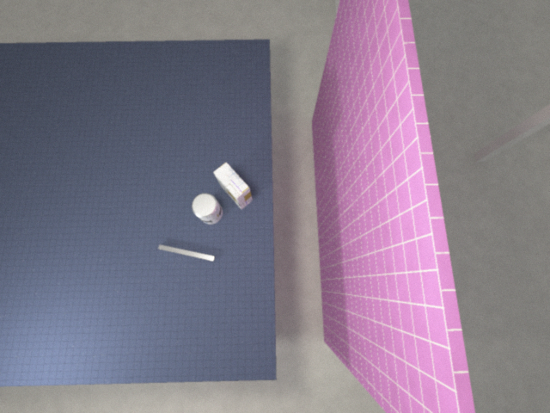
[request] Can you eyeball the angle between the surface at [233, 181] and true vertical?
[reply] 90°
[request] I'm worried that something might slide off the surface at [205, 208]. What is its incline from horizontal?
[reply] 0°
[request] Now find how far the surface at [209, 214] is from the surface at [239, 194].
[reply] 0.107 m
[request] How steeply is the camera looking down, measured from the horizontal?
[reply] 76°
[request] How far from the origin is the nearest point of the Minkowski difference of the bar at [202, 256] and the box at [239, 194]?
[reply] 0.173 m
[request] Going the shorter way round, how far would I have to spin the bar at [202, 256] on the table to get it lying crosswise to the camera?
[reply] 12°
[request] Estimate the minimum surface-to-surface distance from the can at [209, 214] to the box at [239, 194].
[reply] 0.044 m
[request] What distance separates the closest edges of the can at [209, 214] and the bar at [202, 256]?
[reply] 0.097 m
